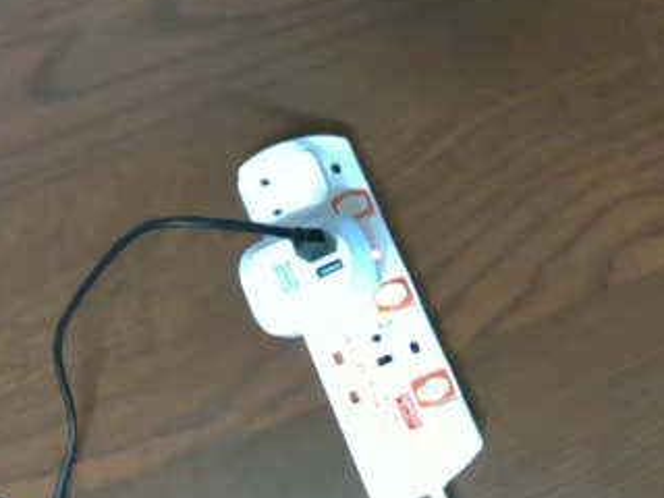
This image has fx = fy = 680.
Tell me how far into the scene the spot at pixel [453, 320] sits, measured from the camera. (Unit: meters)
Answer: 0.379 metres.
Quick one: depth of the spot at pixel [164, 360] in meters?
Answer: 0.399 metres.
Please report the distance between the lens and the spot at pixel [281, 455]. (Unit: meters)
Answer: 0.377 metres.
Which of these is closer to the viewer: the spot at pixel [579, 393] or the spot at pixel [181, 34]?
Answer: The spot at pixel [579, 393].
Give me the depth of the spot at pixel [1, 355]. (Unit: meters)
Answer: 0.416 metres.
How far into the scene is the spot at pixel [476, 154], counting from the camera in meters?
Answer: 0.398 metres.
